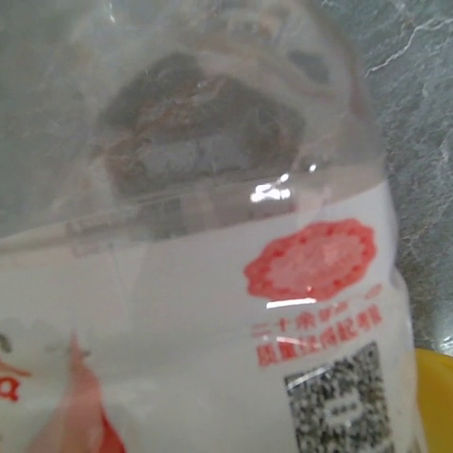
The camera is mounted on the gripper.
The red label at <314, 263> — how wide is it in reality? ~12 mm
